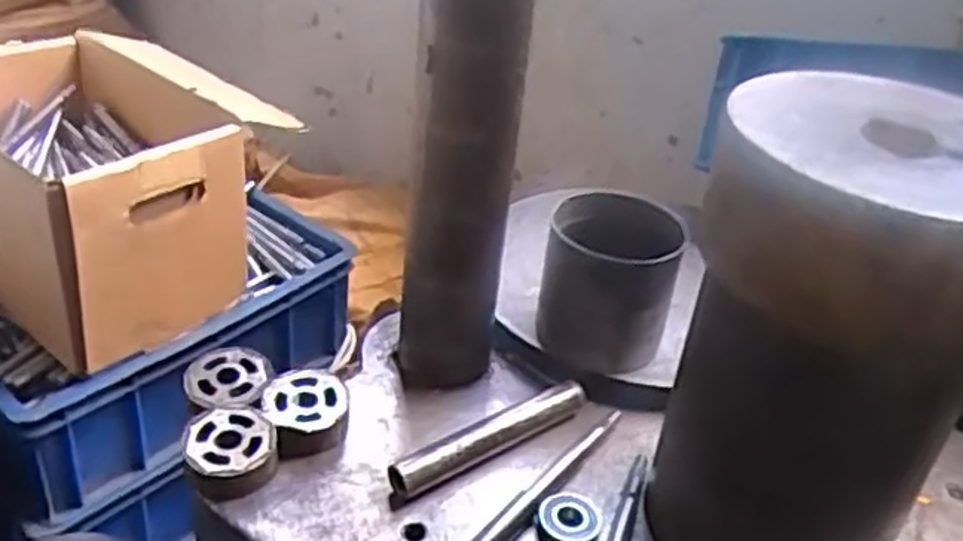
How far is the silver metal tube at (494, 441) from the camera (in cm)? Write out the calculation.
Endpoints: (389, 486), (583, 389)
Real size ~ 13.3 cm
Size in pixels = sqrt((583 - 389)**2 + (486 - 389)**2) = 217 px
Focal length ~ 890 px
Depth = focal length * real size / size in pixels = 890 * 13.3 / 217 = 54.5 cm
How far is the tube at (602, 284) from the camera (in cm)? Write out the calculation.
Endpoints: (611, 191), (611, 375)
Real size ~ 12.6 cm
Size in pixels = 375 - 191 = 184 px
Depth = focal length * real size / size in pixels = 890 * 12.6 / 184 = 60.9 cm
